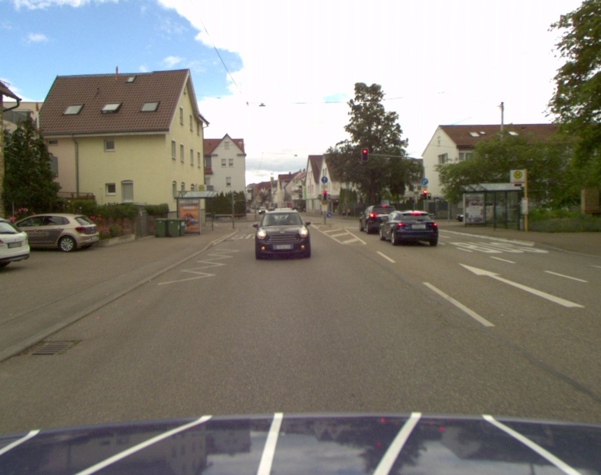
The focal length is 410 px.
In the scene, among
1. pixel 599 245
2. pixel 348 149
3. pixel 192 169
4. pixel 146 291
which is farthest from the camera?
pixel 348 149

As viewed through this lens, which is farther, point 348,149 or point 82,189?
point 348,149

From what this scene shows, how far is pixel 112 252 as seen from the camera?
16.1m

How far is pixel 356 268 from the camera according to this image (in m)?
12.0

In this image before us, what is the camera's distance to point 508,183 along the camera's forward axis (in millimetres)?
26344

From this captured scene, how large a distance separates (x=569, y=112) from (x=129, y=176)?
2557 cm

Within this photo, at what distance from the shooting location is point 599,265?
1260 centimetres

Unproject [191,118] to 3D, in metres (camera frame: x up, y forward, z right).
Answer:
(9.92, 32.98, -9.23)

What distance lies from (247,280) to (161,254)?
698 cm

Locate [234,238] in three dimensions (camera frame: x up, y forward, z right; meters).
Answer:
(-0.04, 23.95, -4.00)

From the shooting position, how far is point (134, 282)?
32.1 ft

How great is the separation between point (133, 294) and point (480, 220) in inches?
987

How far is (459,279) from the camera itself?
9895mm

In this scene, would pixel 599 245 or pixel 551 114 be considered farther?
pixel 551 114

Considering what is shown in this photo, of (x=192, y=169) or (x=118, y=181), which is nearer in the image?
(x=118, y=181)

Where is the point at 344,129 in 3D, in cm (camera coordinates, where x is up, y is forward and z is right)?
(1406, 5242, 556)

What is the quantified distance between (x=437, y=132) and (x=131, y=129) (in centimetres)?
4664

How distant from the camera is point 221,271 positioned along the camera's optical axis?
11.5 m

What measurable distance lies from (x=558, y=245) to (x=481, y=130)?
154 feet

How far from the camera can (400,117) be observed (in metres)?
51.5

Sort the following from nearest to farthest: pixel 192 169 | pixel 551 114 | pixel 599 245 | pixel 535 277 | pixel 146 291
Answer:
pixel 146 291, pixel 535 277, pixel 599 245, pixel 551 114, pixel 192 169

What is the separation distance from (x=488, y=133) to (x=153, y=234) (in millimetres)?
50570

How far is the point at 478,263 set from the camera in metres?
13.2
